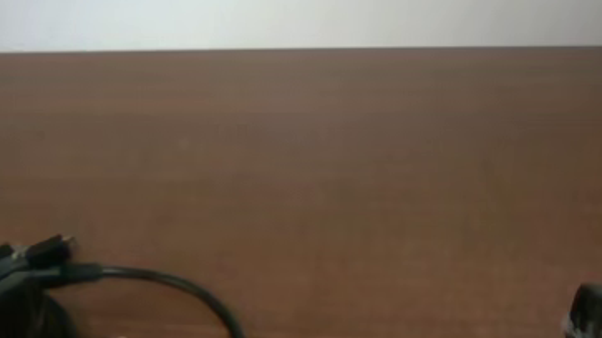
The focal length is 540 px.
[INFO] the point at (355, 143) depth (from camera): 18.0 inches
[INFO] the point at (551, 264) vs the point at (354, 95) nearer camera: The point at (551, 264)
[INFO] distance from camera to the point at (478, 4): 22.9 inches
